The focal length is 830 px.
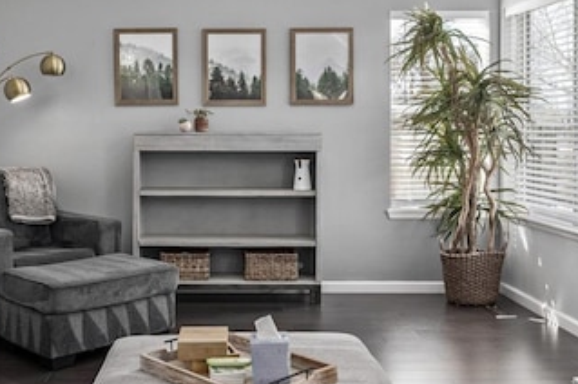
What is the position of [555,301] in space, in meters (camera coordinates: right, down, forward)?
(1.59, 0.65, 5.26)

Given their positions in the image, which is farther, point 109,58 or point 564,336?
point 109,58

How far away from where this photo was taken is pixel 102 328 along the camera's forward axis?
4.28 m

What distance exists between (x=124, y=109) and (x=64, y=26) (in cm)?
74

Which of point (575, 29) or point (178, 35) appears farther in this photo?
point (178, 35)

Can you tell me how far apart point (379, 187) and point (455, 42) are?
1193 mm

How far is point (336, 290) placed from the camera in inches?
241

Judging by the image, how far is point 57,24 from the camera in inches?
230

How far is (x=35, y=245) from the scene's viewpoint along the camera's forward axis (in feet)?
17.2

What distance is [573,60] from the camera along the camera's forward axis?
507cm

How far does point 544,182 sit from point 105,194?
2.98m

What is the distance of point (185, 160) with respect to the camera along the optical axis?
6.02 metres

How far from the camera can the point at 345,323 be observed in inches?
204

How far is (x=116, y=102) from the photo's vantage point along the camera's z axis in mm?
5927

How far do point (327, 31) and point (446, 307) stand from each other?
2085 millimetres

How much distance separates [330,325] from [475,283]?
112 centimetres

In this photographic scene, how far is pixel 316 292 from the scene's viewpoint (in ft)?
18.9

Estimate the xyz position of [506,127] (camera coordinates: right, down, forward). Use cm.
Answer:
(142, -43, 561)

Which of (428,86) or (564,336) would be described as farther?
(428,86)

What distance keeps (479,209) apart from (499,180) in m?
0.50

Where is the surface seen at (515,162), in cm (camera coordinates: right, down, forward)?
(155, -21, 593)
